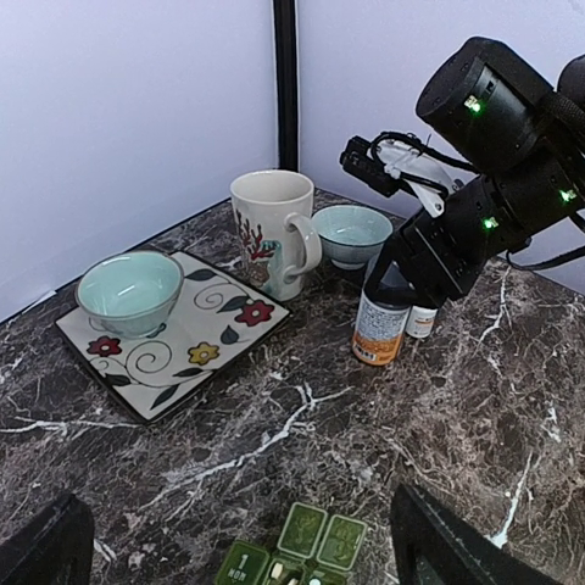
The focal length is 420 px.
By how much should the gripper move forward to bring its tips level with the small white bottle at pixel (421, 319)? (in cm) 31.4 centimeters
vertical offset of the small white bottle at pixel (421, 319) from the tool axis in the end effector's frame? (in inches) down 4.3 inches
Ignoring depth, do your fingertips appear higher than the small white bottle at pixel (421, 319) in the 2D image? no
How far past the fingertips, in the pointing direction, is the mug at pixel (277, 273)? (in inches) 15.0 inches
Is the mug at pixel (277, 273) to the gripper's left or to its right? right
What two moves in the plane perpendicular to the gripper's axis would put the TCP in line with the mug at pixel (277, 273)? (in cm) right 4.5 centimeters; down 8.4 centimeters
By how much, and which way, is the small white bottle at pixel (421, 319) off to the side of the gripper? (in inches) right 7.8 inches
